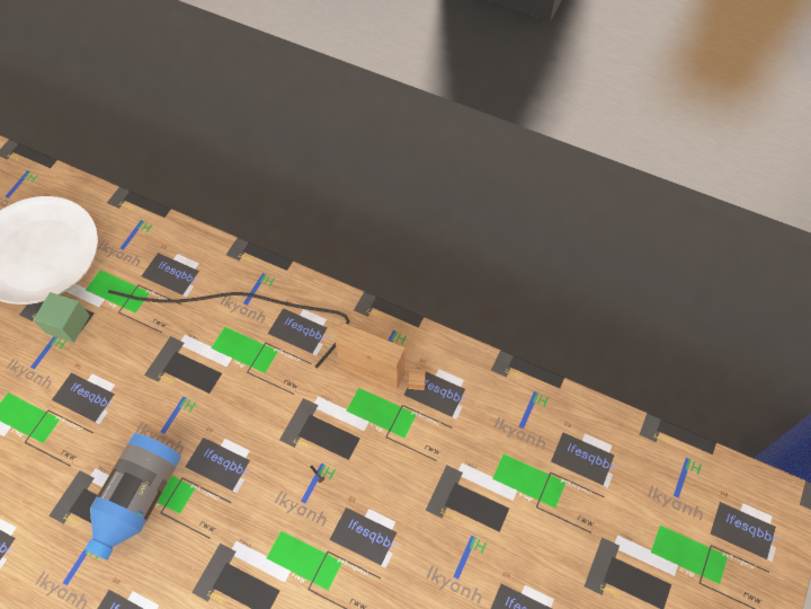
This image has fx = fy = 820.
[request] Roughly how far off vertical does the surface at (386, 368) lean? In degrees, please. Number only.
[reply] 0
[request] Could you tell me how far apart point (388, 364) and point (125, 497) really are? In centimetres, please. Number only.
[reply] 35
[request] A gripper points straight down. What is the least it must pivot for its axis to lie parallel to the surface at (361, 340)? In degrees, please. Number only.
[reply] 90
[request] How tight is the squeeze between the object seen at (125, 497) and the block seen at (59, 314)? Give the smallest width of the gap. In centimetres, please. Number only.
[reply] 19
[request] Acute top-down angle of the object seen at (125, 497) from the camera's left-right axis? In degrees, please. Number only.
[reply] 68
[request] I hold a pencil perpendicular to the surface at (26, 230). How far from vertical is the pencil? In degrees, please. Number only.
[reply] 1
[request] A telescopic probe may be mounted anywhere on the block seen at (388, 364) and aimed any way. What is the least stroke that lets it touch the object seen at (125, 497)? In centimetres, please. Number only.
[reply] 24
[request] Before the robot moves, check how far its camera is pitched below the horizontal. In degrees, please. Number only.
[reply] 62
